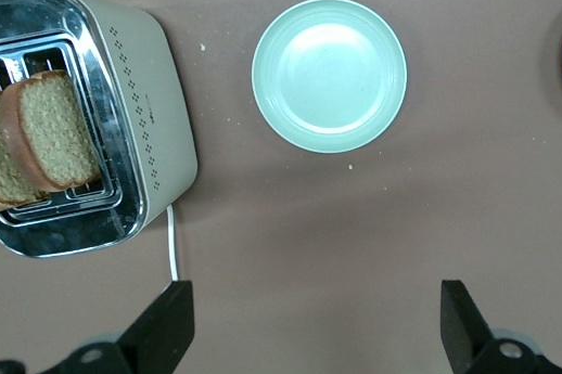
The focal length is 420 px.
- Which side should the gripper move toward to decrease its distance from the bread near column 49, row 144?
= left
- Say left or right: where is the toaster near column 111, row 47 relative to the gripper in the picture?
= left
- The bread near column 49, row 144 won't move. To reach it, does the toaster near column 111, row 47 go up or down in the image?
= down
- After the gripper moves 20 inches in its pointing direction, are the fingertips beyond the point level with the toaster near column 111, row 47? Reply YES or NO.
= YES
